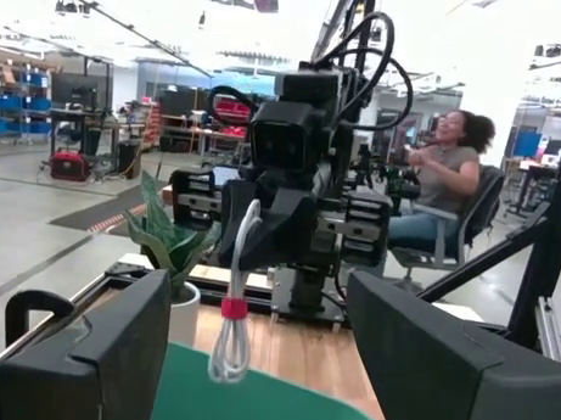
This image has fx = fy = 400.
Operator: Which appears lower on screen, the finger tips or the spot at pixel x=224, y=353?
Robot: The spot at pixel x=224, y=353 is lower in the image.
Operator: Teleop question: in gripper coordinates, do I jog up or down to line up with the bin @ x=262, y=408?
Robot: Move down.
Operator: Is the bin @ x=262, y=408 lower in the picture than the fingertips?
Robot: Yes.
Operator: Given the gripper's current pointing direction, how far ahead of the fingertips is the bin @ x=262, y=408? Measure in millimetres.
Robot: 183 millimetres from the fingertips.
